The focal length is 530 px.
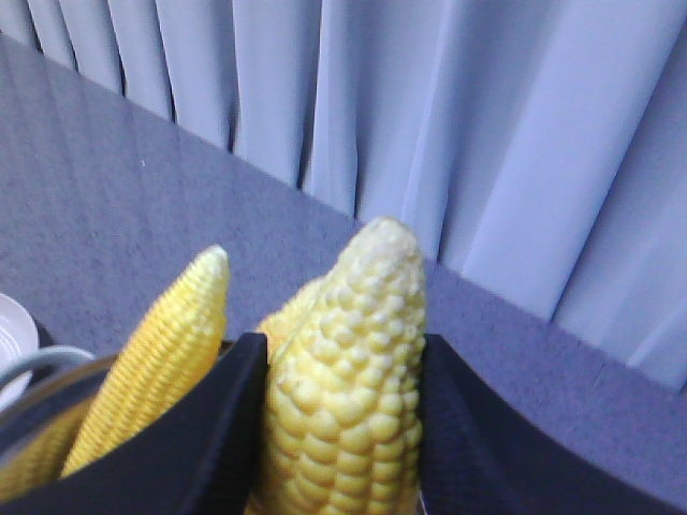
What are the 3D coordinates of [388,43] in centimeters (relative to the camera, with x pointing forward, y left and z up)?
(52.4, -4.4, 19.4)

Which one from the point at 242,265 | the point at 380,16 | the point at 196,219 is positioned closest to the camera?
the point at 380,16

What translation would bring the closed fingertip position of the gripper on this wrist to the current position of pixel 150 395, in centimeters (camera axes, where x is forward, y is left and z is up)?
(13.3, 9.1, -4.3)

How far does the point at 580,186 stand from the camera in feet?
1.466

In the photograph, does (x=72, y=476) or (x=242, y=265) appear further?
(x=242, y=265)

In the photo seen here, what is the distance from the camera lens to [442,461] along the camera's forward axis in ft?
0.297

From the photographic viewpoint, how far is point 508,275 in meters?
0.543

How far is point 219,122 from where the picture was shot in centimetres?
73.5

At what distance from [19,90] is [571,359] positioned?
86.1 cm

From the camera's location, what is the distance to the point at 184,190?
2.185 feet

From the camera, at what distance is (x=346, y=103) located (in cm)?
56.8

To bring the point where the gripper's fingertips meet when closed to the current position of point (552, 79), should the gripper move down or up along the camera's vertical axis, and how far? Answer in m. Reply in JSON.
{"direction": "up", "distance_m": 0.159}

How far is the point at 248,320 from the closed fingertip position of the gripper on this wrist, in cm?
40.2

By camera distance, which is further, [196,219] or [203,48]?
[203,48]

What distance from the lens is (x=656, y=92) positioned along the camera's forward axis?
391 millimetres

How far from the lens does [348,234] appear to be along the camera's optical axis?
630 millimetres

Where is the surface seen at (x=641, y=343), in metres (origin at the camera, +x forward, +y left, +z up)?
(0.491, -0.272, -0.094)

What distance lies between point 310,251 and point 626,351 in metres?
0.329

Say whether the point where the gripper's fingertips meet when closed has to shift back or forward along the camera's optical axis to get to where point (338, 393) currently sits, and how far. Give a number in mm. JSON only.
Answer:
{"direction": "back", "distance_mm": 21}

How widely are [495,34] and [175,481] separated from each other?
0.457m

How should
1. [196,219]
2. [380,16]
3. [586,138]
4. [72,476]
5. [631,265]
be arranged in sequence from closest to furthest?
[72,476] < [586,138] < [631,265] < [380,16] < [196,219]

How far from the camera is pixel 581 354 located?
0.513 meters

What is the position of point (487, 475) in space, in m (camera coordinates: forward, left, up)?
(0.067, -0.018, -0.029)

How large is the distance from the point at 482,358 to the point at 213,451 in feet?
1.500

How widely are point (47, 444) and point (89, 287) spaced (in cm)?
26.8

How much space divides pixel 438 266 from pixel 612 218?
189 millimetres
